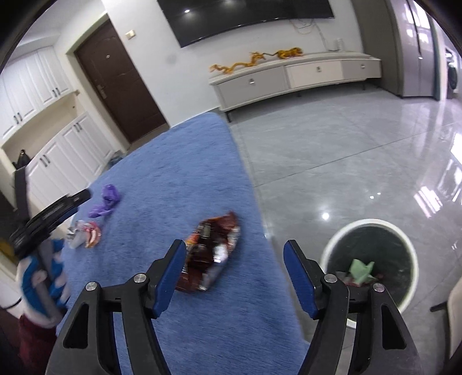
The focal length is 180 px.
Prompt: Is the right half of the image free of the part of the white-rimmed bin located at 370,260?
Response: no

Prompt: After mirroring the image left-to-right, is the white-rimmed bin located at 370,260 on the left or right side?
Response: left

